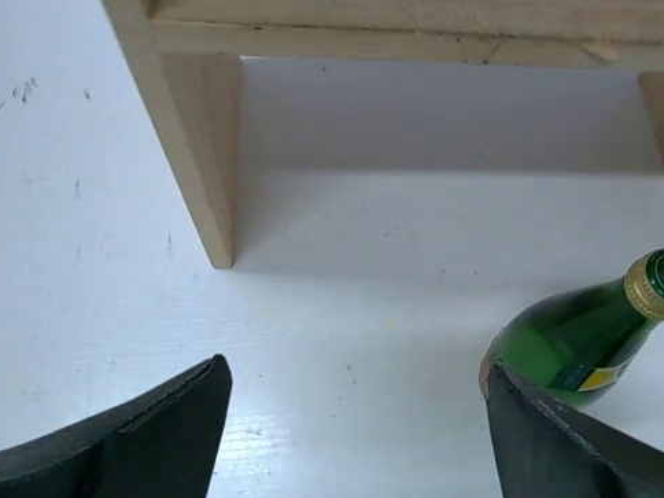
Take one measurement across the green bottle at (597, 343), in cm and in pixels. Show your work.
True span ~ 5.2 cm
Edge pixels: (574, 290), (614, 382)
Span in the image = sqrt((614 - 574)**2 + (382 - 290)**2) = 100 px
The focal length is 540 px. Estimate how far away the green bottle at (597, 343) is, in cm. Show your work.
Depth = focal length * true span / span in the image = 540 * 5.2 / 100 = 28.1 cm
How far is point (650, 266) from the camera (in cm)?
21.5
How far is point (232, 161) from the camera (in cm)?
40.5
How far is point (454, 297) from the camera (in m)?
0.405
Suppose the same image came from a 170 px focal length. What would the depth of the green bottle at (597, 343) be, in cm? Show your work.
Depth = focal length * true span / span in the image = 170 * 5.2 / 100 = 8.8 cm
